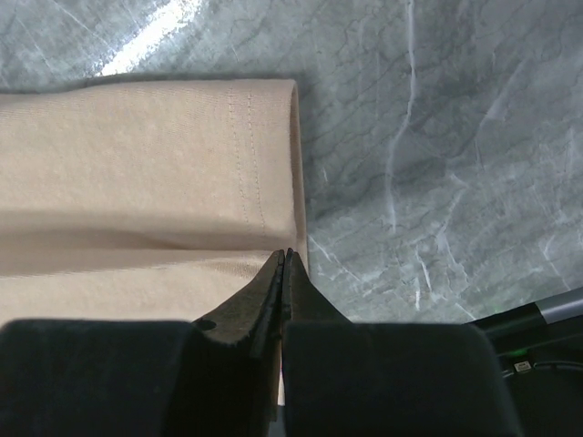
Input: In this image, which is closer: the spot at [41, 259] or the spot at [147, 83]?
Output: The spot at [147, 83].
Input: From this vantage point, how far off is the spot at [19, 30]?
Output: 12.8 centimeters.
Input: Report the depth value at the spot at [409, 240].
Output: 16.7 centimeters.
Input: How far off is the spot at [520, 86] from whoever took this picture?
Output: 12.4 centimeters.
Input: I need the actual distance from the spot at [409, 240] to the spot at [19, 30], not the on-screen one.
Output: 17.6 centimeters.
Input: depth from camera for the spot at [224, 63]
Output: 12.8 centimeters.
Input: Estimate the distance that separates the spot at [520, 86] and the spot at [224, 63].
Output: 10.5 centimeters.
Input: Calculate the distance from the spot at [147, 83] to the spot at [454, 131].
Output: 11.8 centimeters.
